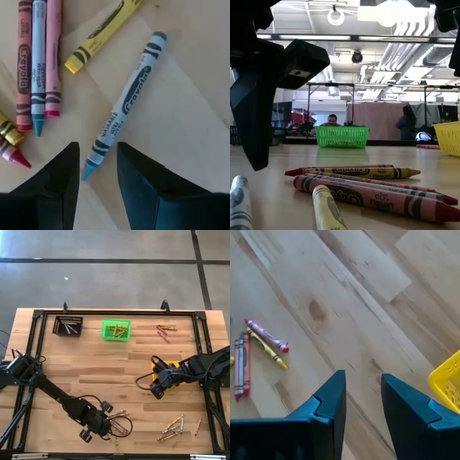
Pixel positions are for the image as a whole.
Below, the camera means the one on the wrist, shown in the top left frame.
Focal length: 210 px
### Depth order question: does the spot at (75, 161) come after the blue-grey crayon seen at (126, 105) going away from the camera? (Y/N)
N

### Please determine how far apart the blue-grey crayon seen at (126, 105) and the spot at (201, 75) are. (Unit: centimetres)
4.6 cm

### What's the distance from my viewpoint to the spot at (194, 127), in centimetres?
12.5 cm

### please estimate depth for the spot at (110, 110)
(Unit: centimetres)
12.2 cm

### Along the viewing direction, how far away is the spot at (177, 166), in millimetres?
123 mm

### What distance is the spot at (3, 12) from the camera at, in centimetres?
12.1 cm

